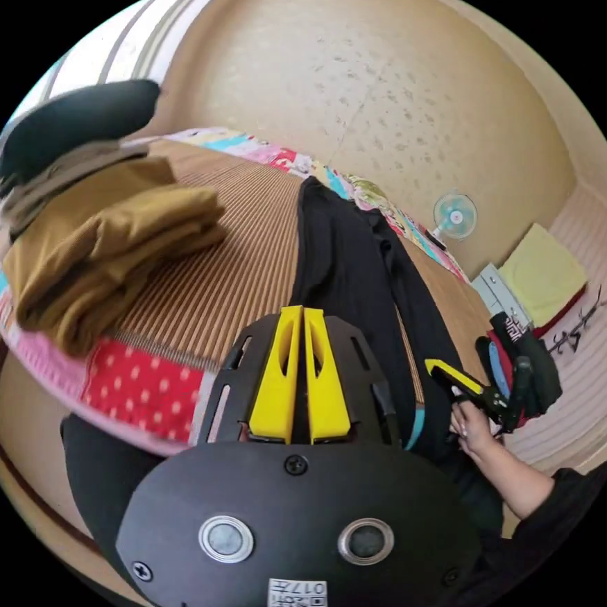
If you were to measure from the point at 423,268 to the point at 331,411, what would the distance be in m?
0.89

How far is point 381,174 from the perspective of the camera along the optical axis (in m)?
1.38

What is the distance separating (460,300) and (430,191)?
4.046 ft

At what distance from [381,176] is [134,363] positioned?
6.187 feet

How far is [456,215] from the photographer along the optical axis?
1234 millimetres

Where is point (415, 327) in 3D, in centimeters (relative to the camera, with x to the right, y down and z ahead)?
(25.1, 5.2, 39.4)

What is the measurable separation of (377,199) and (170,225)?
1374 mm

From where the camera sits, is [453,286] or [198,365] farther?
[453,286]

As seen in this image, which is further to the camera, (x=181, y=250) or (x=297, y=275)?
(x=297, y=275)

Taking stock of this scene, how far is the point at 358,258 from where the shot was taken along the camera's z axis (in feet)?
1.44

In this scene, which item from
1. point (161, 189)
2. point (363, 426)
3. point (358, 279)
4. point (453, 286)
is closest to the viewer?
point (363, 426)

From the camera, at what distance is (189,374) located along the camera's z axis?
0.16 metres

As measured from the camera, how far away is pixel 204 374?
0.544 ft

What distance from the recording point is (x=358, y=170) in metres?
1.38

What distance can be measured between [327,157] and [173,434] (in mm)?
1809

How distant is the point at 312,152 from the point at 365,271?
1.46m

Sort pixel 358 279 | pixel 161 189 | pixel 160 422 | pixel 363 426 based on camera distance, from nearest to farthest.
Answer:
1. pixel 363 426
2. pixel 160 422
3. pixel 161 189
4. pixel 358 279

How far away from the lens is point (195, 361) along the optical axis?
16.7 centimetres

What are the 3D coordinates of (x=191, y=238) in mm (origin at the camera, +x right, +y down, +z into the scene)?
(-149, -88, 229)

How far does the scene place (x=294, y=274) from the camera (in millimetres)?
320

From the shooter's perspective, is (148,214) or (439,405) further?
(439,405)

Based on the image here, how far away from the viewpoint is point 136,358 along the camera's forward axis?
0.465 ft

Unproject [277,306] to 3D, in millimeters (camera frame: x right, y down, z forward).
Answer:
(-35, 4, 258)
